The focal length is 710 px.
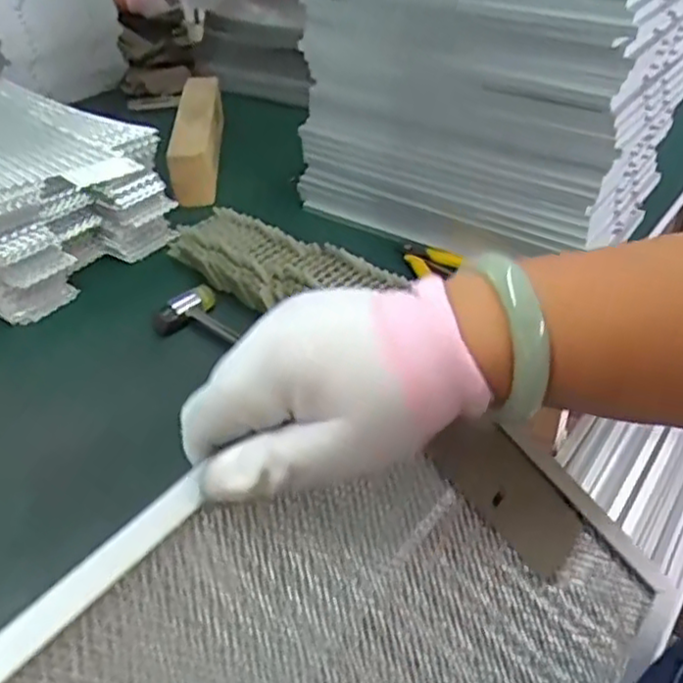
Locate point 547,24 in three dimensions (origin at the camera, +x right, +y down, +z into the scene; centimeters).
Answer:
(16.9, -26.1, 58.7)

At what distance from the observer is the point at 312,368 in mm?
265

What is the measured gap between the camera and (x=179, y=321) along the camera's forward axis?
2.107ft

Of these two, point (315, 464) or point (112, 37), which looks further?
point (112, 37)

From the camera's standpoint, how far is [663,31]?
61.5cm

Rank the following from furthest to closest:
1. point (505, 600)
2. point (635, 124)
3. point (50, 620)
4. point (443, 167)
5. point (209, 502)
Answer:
point (443, 167), point (635, 124), point (505, 600), point (209, 502), point (50, 620)

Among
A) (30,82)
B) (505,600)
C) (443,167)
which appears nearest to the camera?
(505,600)

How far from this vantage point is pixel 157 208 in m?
0.749

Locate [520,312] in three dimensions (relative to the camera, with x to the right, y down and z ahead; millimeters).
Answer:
(71, -12, 283)

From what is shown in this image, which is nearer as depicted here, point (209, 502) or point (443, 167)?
point (209, 502)

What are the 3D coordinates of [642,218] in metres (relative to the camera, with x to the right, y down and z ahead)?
(0.337, -0.138, 0.797)

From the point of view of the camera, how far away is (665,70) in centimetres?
65.2

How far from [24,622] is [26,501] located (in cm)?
35.1

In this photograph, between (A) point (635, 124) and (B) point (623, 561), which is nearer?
(B) point (623, 561)

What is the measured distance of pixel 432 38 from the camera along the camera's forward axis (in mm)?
678

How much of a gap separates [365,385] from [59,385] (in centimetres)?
40.8

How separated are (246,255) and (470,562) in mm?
412

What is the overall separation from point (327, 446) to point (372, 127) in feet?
1.822

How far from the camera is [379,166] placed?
0.762 metres

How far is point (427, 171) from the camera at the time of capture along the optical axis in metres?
0.727

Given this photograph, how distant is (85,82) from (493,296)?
103.7 centimetres

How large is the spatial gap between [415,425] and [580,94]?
0.443m

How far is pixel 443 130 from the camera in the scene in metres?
0.695
